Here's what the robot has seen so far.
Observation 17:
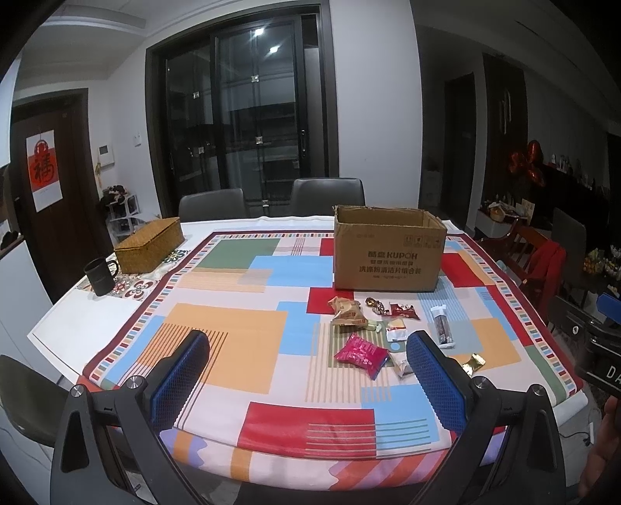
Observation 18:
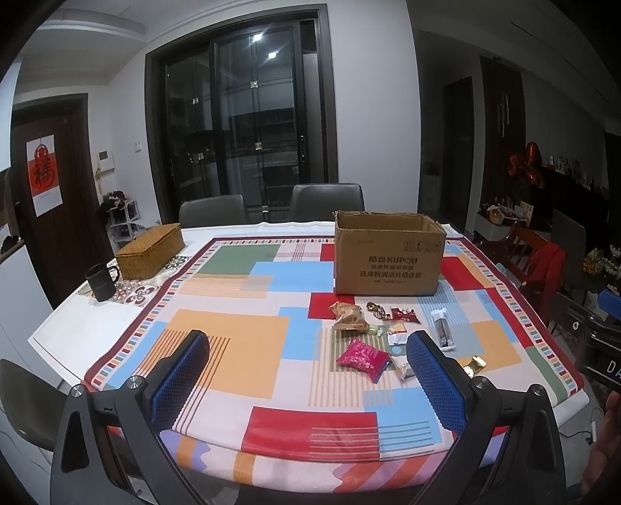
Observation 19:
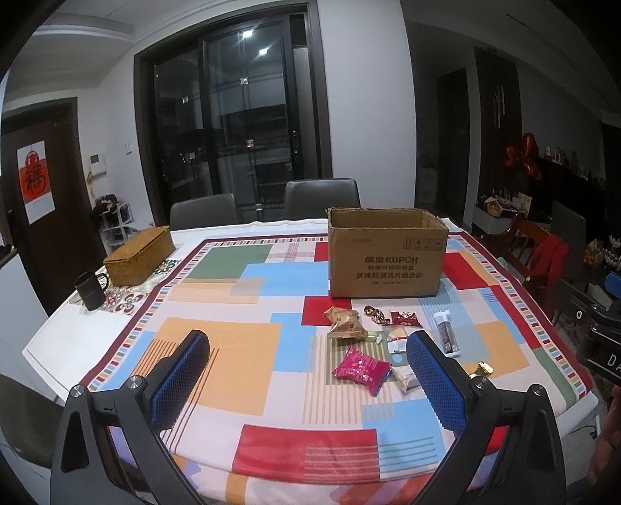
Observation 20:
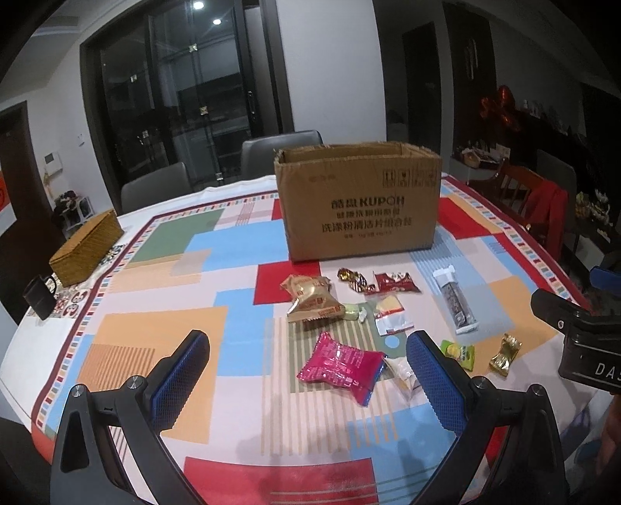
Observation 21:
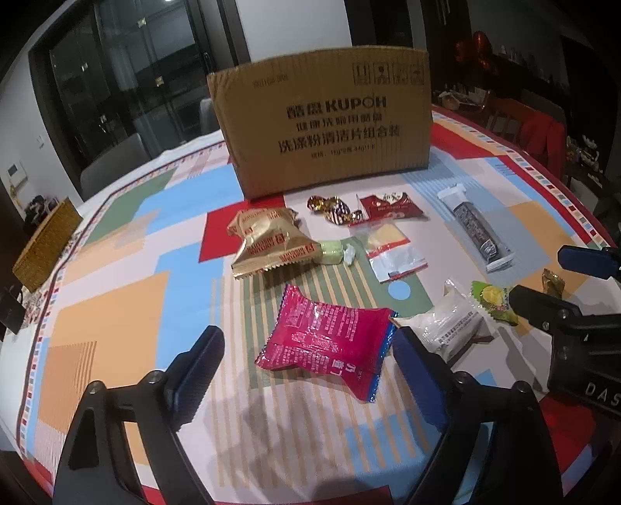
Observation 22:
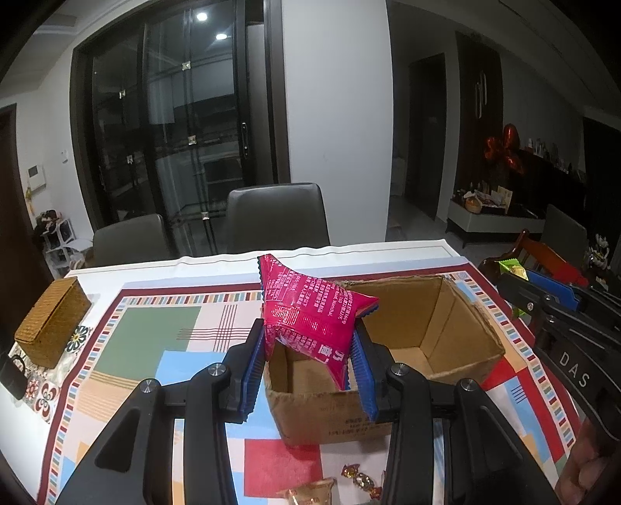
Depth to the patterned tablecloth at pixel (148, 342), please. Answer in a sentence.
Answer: The camera depth at the patterned tablecloth at pixel (148, 342) is 0.371 m.
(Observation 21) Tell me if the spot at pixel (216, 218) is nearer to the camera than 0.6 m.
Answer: Yes.
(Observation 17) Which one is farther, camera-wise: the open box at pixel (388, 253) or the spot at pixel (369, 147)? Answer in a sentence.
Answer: Between the open box at pixel (388, 253) and the spot at pixel (369, 147), the object deeper in the scene is the spot at pixel (369, 147).
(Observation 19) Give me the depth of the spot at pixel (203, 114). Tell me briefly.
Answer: The spot at pixel (203, 114) sits 1.418 m from the camera.
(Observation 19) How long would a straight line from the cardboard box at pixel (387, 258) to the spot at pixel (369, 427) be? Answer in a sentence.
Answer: From the cardboard box at pixel (387, 258) to the spot at pixel (369, 427) it is 0.286 m.
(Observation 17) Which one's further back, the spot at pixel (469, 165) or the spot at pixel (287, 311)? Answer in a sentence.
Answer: Between the spot at pixel (469, 165) and the spot at pixel (287, 311), the one lying at greater depth is the spot at pixel (469, 165).
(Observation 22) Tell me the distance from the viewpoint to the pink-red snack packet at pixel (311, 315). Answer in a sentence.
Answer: The pink-red snack packet at pixel (311, 315) sits 0.097 m from the camera.
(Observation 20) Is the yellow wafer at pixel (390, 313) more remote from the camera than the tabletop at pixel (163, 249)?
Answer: No.
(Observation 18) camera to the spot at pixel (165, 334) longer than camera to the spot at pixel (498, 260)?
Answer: No.
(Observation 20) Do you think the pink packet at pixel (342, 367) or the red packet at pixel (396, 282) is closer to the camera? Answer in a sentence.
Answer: Of the pink packet at pixel (342, 367) and the red packet at pixel (396, 282), the one in front from the camera's view is the pink packet.
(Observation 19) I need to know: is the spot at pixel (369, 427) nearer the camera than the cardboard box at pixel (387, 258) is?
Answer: Yes.
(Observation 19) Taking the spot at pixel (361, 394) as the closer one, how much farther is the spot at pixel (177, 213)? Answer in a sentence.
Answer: The camera's distance to the spot at pixel (177, 213) is greater than its distance to the spot at pixel (361, 394) by 0.722 m.
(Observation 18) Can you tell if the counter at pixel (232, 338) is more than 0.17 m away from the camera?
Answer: Yes.
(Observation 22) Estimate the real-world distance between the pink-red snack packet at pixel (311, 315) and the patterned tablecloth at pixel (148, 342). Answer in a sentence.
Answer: The Euclidean distance from the pink-red snack packet at pixel (311, 315) to the patterned tablecloth at pixel (148, 342) measures 0.436 m.
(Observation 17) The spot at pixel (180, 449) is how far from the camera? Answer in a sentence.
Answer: The distance from the camera to the spot at pixel (180, 449) is 0.210 m.
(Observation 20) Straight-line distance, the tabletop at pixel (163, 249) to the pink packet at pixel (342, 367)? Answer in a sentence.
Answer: Taking depth into account, the tabletop at pixel (163, 249) and the pink packet at pixel (342, 367) are 0.461 m apart.
